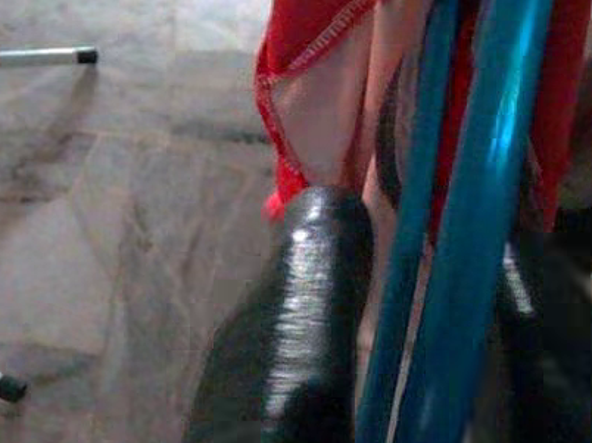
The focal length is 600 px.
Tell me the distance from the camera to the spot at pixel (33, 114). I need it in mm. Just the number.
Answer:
933
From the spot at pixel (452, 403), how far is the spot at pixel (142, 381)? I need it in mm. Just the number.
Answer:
765
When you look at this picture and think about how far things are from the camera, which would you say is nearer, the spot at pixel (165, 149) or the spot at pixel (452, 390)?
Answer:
spot at pixel (452, 390)
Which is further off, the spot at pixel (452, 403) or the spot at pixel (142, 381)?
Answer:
spot at pixel (142, 381)
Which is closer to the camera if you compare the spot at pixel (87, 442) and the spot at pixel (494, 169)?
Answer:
spot at pixel (494, 169)
